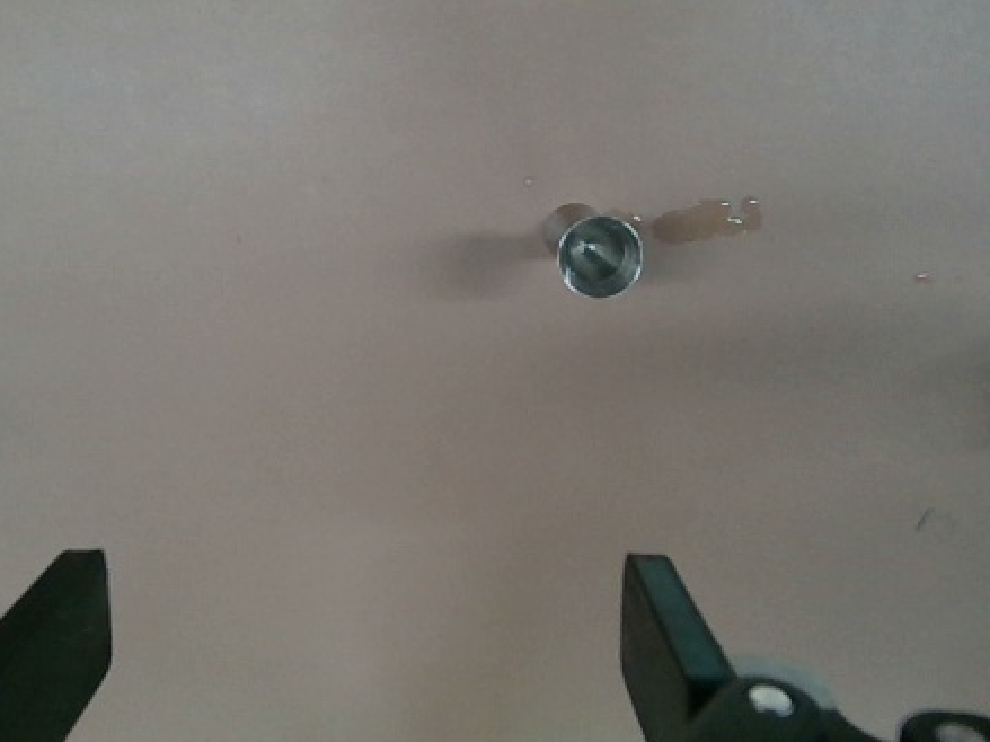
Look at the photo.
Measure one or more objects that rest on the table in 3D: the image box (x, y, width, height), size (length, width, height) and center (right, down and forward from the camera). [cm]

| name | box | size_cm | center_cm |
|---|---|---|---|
| small metallic cup | [543, 203, 102, 95] | [4.9, 4.7, 10.7] | [5.7, -8.0, 55.1] |

